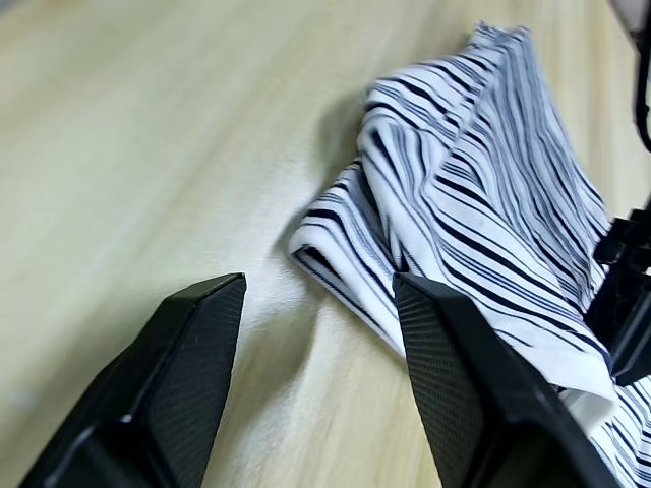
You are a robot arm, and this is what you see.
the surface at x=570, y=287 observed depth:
21.8 cm.
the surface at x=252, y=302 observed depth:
11.9 cm.
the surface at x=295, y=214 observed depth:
13.5 cm.
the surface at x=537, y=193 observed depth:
23.3 cm.
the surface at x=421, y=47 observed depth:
20.8 cm.
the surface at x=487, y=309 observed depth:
16.4 cm.
